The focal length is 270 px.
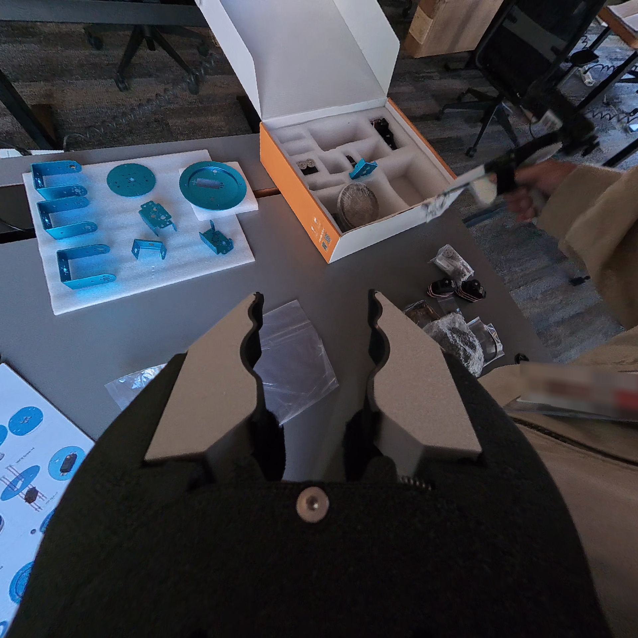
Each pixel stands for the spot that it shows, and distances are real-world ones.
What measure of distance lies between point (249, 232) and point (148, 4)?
0.91 meters

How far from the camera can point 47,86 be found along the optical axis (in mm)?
1431

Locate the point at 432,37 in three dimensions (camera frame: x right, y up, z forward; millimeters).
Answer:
(931, 2318, 2203)

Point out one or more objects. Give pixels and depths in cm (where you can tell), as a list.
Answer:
- instruction sheet (31, 466): 33.9 cm
- white foam sheet (172, 276): 45.6 cm
- blue bracket (362, 168): 51.8 cm
- small bag (435, 207): 57.6 cm
- empty clear plastic bag (297, 359)
- grey table (204, 325)

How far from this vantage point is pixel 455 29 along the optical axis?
2.25 meters

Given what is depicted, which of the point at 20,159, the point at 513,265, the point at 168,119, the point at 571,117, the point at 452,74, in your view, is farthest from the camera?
the point at 452,74

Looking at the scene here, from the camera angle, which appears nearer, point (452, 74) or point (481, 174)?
point (481, 174)

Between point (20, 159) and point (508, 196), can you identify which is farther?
point (20, 159)

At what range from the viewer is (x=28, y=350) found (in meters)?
0.38

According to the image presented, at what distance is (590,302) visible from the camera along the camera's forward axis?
1.73 m

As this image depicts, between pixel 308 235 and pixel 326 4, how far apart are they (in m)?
0.56

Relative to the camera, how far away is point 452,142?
2016mm

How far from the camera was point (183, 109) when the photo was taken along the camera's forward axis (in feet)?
5.19

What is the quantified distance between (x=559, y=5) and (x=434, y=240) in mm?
1896

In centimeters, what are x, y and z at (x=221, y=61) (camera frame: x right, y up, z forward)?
(-65.1, 171.4, 178.0)

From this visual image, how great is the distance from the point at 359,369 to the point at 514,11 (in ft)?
7.83

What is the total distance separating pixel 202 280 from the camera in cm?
46.9

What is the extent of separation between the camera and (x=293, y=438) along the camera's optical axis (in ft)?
1.36
